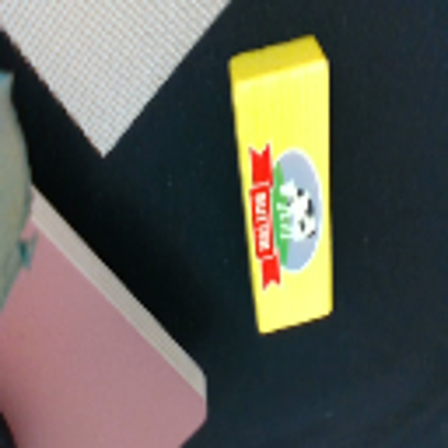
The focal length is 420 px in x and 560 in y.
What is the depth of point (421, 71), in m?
0.152
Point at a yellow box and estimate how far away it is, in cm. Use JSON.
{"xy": [278, 92], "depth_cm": 13.9}
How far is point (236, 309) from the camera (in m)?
0.194
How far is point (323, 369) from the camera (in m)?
0.207
